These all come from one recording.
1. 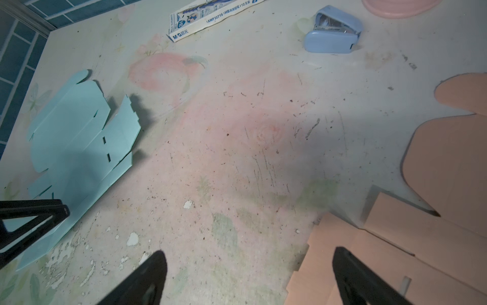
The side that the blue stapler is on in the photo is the right.
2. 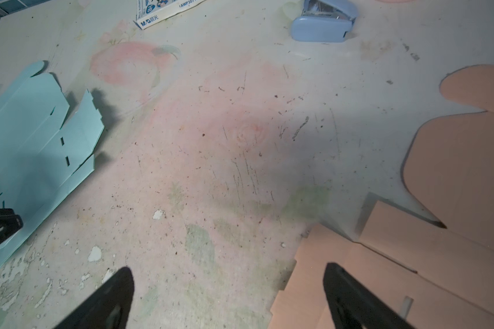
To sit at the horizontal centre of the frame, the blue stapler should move left.
